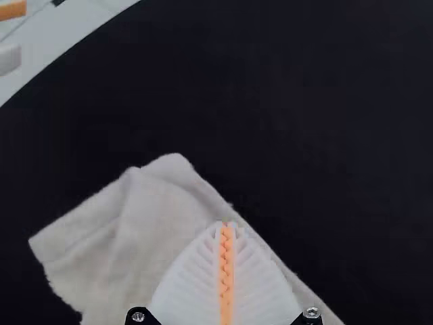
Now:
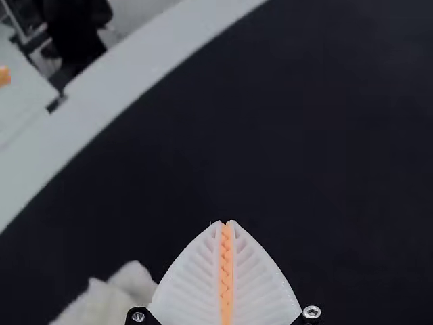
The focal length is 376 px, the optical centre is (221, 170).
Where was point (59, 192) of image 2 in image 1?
[55, 79]
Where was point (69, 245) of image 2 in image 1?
[60, 138]
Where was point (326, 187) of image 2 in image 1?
[383, 93]
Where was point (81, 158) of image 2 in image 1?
[85, 42]
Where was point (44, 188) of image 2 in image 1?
[37, 76]
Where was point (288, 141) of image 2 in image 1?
[337, 39]
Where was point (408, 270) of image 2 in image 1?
out of view
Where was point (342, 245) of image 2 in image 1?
[405, 159]
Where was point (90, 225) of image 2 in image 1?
[90, 113]
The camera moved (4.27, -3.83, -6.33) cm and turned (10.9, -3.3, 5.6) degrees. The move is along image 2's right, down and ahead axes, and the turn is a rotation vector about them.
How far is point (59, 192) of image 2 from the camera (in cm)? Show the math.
In image 1: (55, 79)
Lens distortion: too large to triangulate
Depth by eye ≈ 42.3 cm
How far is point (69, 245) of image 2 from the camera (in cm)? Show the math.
In image 1: (60, 138)
Lens distortion: too large to triangulate
Depth by eye ≈ 36.7 cm
